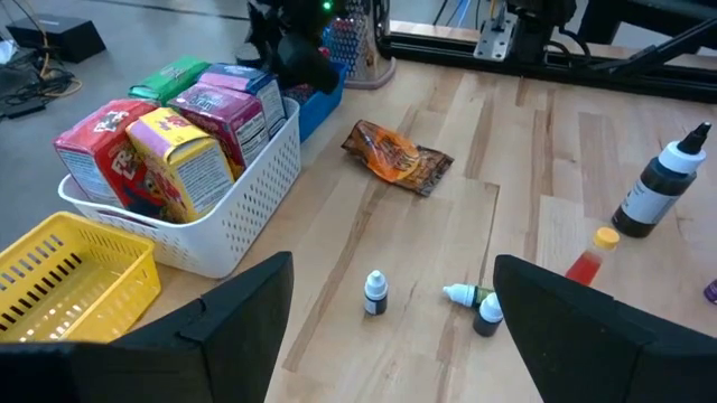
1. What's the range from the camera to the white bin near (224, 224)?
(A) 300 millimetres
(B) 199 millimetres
(A) 300 millimetres
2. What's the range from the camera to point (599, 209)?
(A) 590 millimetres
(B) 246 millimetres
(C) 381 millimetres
(C) 381 millimetres
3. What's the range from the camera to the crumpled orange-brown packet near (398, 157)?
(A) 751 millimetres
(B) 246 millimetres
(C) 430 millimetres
(C) 430 millimetres
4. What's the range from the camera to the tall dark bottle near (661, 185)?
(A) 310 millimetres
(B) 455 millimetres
(A) 310 millimetres
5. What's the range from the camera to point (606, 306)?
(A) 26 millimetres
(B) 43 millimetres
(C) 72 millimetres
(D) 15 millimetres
(C) 72 millimetres
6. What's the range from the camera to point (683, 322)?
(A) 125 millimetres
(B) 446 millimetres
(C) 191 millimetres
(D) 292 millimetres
(D) 292 millimetres
